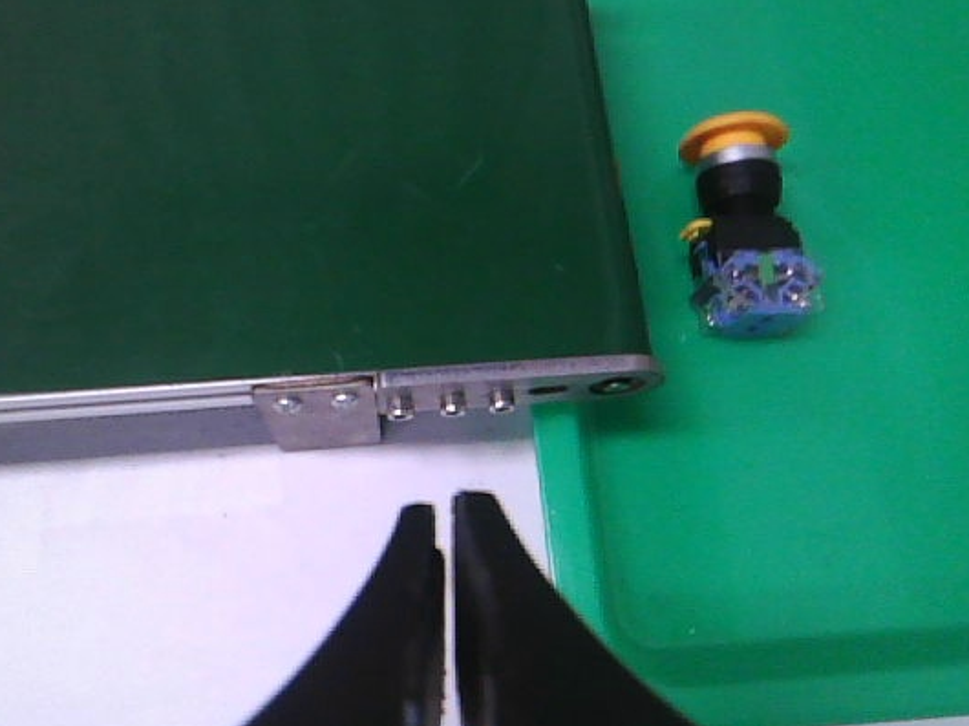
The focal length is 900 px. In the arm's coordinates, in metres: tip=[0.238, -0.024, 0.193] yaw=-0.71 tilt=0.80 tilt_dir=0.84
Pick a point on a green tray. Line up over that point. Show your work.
Green tray: pixel (788, 531)
Where the gripper would land: (451, 673)
Error right in the image ≈ 0.112 m
Error up in the image ≈ 0.043 m
Image right, in the arm's axes = (cos(yaw), sin(yaw)) = (cos(-0.71), sin(-0.71)) = (0.758, -0.652)
Image up, in the arm's axes = (-sin(yaw), cos(yaw)) = (0.652, 0.758)
Move = error right · image right + error up · image up = 0.112 · (0.758, -0.652) + 0.043 · (0.652, 0.758) = (0.113, -0.040) m
Goal = tip + move = (0.238, -0.024) + (0.113, -0.040) = (0.351, -0.064) m
Length of the move = √(0.113² + (-0.040)²) = 0.120 m
Lined up already (within 0.02 m)? 0.120 ≥ 0.02, so no
